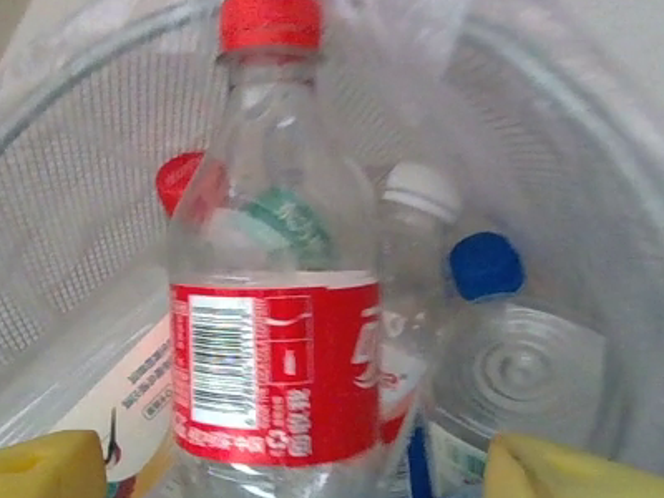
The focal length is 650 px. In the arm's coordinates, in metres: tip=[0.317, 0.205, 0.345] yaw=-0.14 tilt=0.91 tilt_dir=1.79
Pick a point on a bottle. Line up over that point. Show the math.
Bottle: pixel (273, 238)
Where the gripper would land: (466, 475)
Gap right in the picture ≈ -0.030 m
Gap up in the picture ≈ 0.057 m
Picture right, in the arm's axes = (cos(yaw), sin(yaw)) = (cos(-0.14), sin(-0.14)) = (0.990, -0.140)
Picture up, in the arm's axes = (-sin(yaw), cos(yaw)) = (0.140, 0.990)
Move = gap right × picture right + gap up × picture up = -0.030 × (0.990, -0.140) + 0.057 × (0.140, 0.990) = (-0.022, 0.061) m
Target = tip + move = (0.317, 0.205) + (-0.022, 0.061) = (0.295, 0.266) m
Length of the move = √((-0.022)² + 0.061²) = 0.065 m
Lined up already (within 0.02 m)? 0.065 ≥ 0.02, so no
